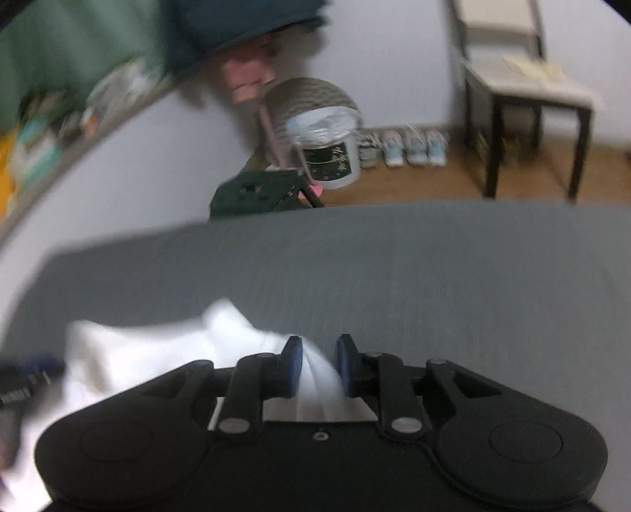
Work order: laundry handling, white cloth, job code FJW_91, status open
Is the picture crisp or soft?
Soft and somewhat blurry
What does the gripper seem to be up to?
It seems to be handling a white cloth, perhaps to fold or move it.
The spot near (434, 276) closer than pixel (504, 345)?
no
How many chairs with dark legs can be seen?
There is one chair with dark legs.
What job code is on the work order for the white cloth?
The job code is FJW_91.
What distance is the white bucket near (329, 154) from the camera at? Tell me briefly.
Roughly 116.2 centimetres from the viewpoint.
